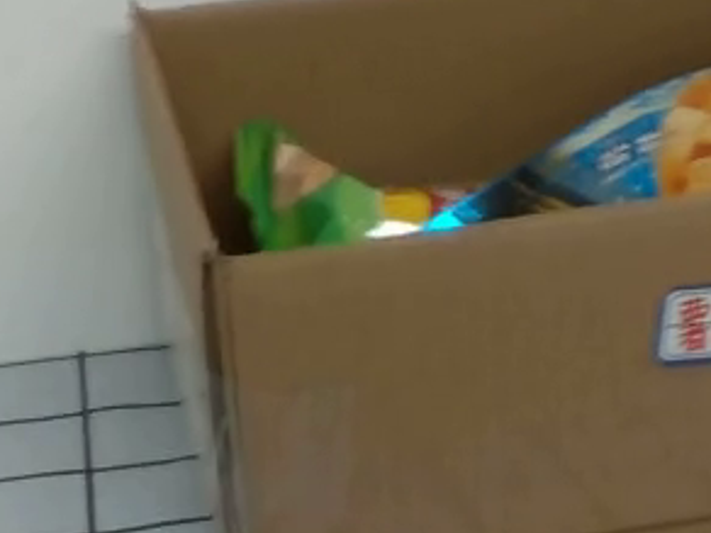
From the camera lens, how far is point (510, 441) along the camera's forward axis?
0.432 metres

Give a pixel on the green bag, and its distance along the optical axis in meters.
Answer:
(295, 195), 0.549 meters

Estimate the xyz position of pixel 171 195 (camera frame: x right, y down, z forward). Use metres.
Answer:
(-0.061, -0.023, 0.485)

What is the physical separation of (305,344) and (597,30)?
265mm

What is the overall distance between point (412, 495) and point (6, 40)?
0.858ft

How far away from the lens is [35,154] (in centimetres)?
60.1

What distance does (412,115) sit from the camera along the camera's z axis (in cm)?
61.0

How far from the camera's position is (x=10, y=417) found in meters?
0.604

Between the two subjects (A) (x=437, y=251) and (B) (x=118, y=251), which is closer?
(A) (x=437, y=251)

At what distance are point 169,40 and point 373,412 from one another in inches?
8.57

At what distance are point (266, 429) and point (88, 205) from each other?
0.235 m

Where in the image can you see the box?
[502, 417]

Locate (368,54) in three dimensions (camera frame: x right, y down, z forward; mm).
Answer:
(5, -84, 593)

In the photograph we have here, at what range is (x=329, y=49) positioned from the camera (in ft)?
1.932

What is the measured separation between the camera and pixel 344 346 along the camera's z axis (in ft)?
1.320

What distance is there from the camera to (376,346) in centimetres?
40.5

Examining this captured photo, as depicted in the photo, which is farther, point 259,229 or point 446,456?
point 259,229

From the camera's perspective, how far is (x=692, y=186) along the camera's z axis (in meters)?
0.483
